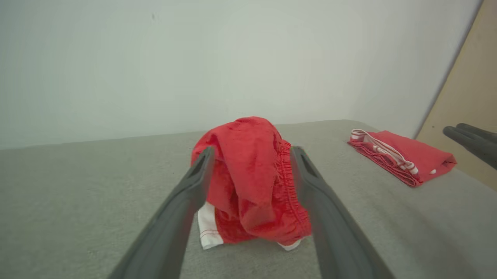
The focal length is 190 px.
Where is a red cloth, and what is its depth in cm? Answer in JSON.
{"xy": [261, 212], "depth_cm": 17.2}
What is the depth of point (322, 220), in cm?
6.7
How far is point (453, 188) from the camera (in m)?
0.354
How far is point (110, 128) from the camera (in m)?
0.516
